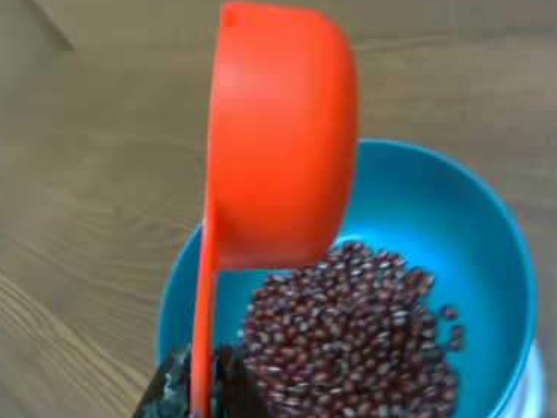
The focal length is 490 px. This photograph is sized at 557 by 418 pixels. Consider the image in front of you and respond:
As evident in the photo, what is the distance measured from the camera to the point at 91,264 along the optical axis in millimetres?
461

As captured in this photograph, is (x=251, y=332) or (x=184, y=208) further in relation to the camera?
(x=184, y=208)

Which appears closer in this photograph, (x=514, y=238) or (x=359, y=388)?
(x=514, y=238)

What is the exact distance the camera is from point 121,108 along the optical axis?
62.8cm

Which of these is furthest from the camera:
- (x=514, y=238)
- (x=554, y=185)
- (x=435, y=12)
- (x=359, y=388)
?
(x=435, y=12)

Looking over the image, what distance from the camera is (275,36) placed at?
0.333 feet

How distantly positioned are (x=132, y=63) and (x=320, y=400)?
1.983ft

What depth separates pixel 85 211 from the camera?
520mm

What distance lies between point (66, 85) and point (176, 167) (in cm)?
39.5

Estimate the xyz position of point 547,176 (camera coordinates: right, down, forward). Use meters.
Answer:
(0.166, -0.020, 0.325)

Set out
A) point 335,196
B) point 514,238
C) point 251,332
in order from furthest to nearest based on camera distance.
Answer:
1. point 251,332
2. point 514,238
3. point 335,196

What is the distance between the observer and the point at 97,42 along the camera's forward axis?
78.0 cm

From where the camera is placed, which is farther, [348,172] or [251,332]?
[251,332]

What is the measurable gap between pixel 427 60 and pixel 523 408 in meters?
0.295

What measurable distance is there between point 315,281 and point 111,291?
226mm

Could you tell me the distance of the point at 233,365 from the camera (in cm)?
8.3

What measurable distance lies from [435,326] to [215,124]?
19.8 centimetres

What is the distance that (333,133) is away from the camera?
9.8 cm

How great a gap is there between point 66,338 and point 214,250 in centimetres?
38.2

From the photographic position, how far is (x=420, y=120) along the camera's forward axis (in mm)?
396

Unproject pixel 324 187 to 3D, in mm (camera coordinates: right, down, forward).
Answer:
(9, -4, 99)

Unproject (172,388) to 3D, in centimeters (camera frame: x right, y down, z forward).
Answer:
(-1.6, 2.7, 7.3)

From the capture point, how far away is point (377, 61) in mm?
460
